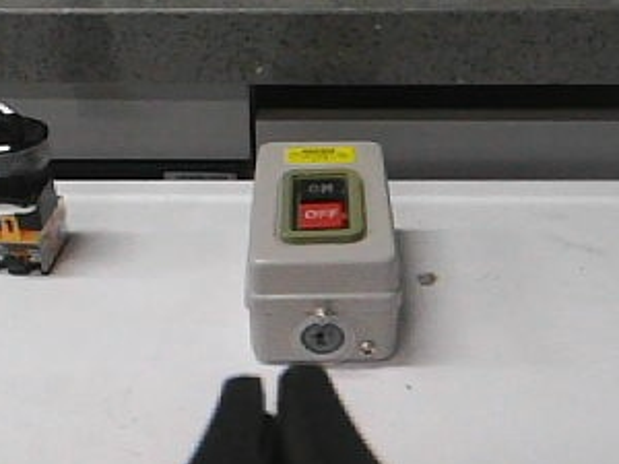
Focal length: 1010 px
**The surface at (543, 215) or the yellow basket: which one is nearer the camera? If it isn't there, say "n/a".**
n/a

**200 millimetres: is the surface at (56, 434) farther than that from the camera?**
Yes

**Which of the surface at (9, 297) or the surface at (360, 423) is the shorter distance from the camera?**
The surface at (360, 423)

**Where in the image do you see the grey switch box, and how far from the camera (in millimeters)? If it isn't there, say "n/a".**
(322, 250), 381 millimetres

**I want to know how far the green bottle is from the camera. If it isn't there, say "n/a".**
n/a

